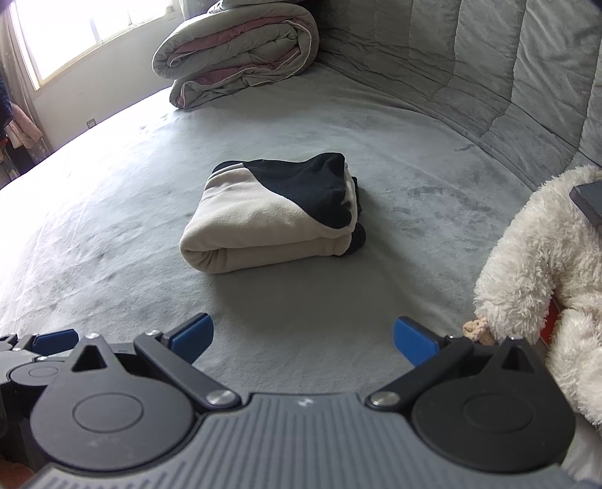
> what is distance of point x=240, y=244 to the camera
27.1 cm
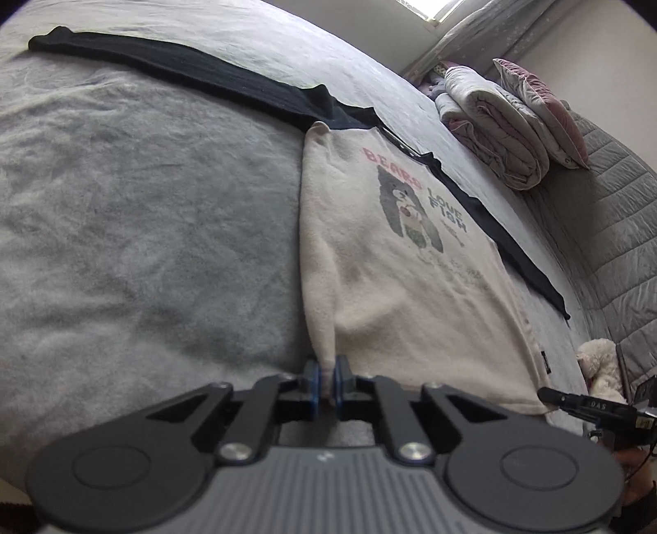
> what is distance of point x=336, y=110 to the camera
39.1 cm
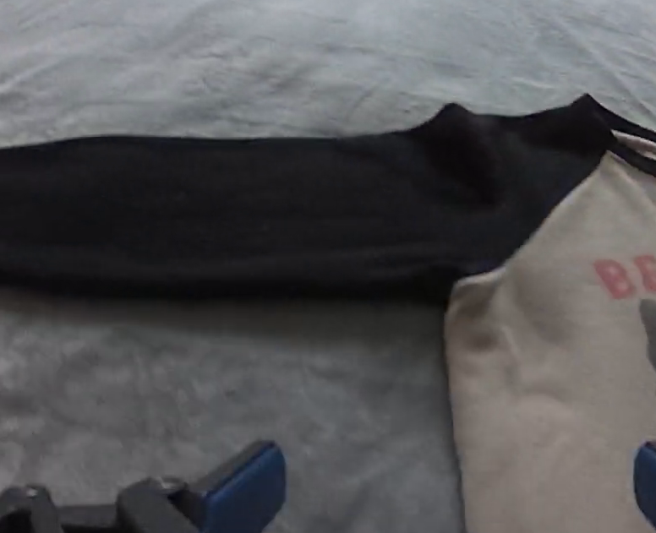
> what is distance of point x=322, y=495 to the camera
21.4 cm
